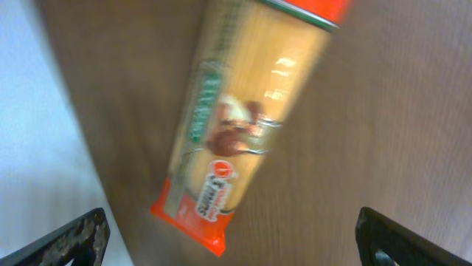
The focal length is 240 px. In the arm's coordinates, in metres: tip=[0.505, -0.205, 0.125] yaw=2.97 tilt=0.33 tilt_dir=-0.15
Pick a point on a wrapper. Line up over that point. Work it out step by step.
Wrapper: at (266, 36)
Going straight down, the gripper lands at: (279, 123)
Error right in the picture ≈ -0.013 m
Error up in the picture ≈ 0.062 m
Picture right, in the arm's axes = (cos(yaw), sin(yaw)) = (cos(2.97), sin(2.97)) = (-0.985, 0.171)
Picture up, in the arm's axes = (-sin(yaw), cos(yaw)) = (-0.171, -0.985)
Move = error right · picture right + error up · picture up = -0.013 · (-0.985, 0.171) + 0.062 · (-0.171, -0.985) = (0.002, -0.063) m
Target = tip + move = (0.505, -0.205) + (0.002, -0.063) = (0.507, -0.268) m
Length of the move = √(0.002² + (-0.063)²) = 0.063 m
Lined up before moving (within 0.02 m)? 0.063 ≥ 0.02, so no
